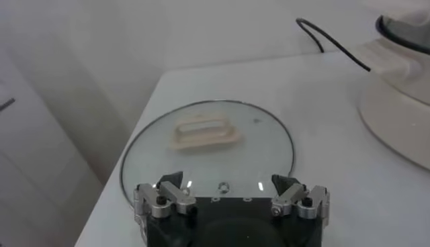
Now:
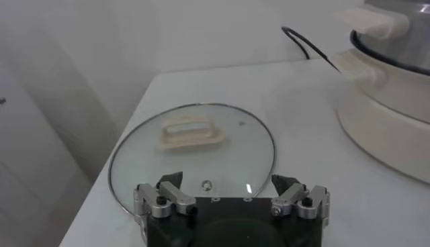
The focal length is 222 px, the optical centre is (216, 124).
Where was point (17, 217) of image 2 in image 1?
[30, 217]
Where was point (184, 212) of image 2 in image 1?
on the gripper
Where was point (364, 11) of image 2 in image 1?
out of view
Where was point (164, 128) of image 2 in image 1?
[176, 127]
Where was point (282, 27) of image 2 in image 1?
[296, 19]
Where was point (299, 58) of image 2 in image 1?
[314, 51]
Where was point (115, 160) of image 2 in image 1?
[127, 160]
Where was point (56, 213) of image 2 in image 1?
[67, 212]
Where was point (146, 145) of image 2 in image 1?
[158, 145]
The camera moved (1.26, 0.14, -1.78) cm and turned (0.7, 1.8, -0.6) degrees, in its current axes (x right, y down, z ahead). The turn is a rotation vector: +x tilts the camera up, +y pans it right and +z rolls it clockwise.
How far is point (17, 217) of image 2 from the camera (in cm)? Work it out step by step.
In image 1: (30, 217)
Lens distortion: small
Without the rotation = (30, 217) rotated by (-0.7, -1.8, 0.6) degrees = (16, 221)
Disparity in y = 221 - 217 = 4 px, too small to triangulate
Depth ≈ 49.8 cm
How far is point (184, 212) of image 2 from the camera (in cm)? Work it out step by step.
In image 1: it moves with the camera, so can't triangulate
Depth ≈ 15.0 cm
